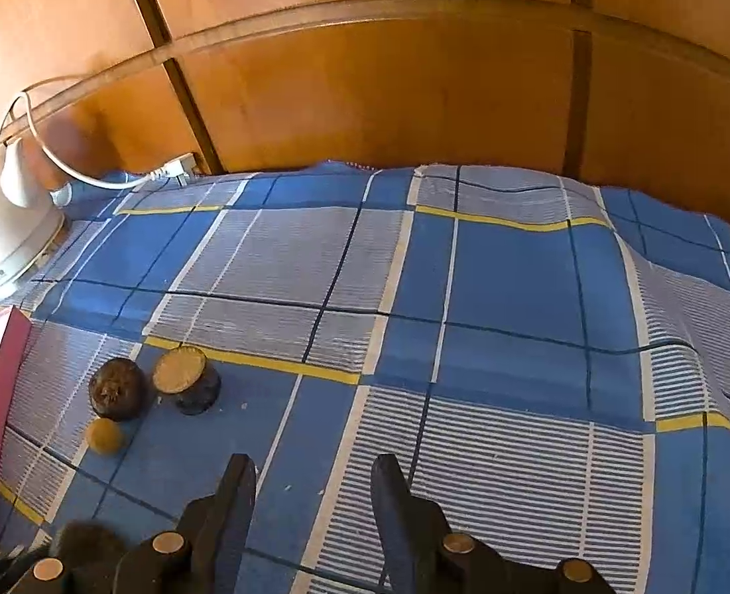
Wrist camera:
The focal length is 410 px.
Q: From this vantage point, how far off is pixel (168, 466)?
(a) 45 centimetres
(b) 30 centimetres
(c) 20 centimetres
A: c
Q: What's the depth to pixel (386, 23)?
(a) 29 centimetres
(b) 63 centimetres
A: a
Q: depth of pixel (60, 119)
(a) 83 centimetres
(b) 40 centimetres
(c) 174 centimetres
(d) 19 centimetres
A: b
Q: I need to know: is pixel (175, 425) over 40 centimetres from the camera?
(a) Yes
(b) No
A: b
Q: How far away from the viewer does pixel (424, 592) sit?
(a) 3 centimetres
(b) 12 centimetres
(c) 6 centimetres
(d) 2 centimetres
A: c
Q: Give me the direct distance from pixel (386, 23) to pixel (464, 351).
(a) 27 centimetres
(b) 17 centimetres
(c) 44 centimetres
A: a
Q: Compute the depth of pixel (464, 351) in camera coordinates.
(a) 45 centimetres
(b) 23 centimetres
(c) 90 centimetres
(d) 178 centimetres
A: b
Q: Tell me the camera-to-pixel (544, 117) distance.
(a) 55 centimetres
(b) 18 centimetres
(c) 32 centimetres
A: c
